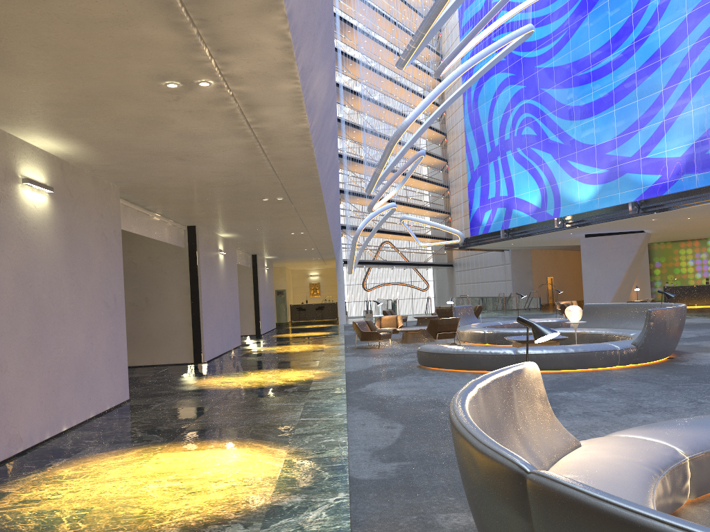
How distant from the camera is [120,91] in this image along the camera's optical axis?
5562 millimetres

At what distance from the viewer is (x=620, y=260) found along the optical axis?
3225 centimetres

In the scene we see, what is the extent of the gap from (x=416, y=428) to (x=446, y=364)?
15.4 feet

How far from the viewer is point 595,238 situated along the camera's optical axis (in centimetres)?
3305

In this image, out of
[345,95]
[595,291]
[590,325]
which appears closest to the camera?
[590,325]

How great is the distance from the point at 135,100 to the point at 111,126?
0.95 m

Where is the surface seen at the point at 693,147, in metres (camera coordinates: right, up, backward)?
(13.38, 5.50, -24.27)

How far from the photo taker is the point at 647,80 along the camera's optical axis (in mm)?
26306

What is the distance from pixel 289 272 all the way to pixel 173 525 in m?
37.3

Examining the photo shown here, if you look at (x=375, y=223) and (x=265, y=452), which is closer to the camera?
(x=265, y=452)

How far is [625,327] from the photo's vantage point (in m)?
13.9

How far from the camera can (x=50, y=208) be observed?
752 centimetres

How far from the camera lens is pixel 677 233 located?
110 feet

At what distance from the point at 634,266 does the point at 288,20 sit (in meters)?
31.9

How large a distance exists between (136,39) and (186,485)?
139 inches

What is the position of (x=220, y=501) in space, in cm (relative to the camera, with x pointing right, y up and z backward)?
(-102, -162, -466)

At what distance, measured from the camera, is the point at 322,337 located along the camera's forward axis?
73.6ft

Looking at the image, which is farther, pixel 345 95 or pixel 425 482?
pixel 345 95

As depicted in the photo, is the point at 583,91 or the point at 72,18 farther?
the point at 583,91

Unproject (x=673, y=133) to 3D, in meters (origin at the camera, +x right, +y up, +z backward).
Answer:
(13.04, 6.29, -25.15)

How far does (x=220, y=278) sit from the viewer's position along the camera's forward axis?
17.8 metres

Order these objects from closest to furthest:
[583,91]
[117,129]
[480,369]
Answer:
[117,129] < [480,369] < [583,91]

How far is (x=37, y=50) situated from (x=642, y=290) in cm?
3921
